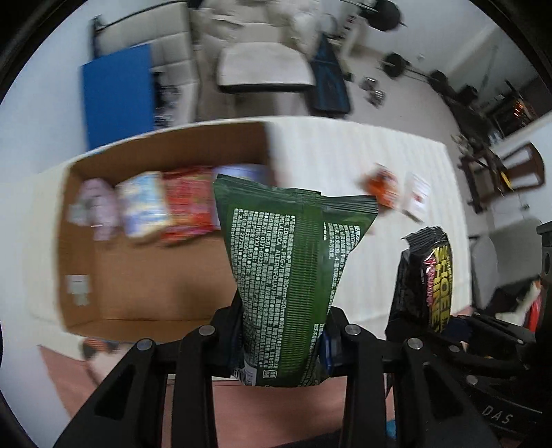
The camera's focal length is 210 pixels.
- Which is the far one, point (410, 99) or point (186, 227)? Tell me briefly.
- When point (410, 99) and point (186, 227) are compared by camera distance, the farther is point (410, 99).
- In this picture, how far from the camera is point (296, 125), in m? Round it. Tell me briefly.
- From the lens, point (296, 125) is about 0.37 meters away.
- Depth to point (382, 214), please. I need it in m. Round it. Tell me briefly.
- Point (382, 214) is at a depth of 0.37 meters.
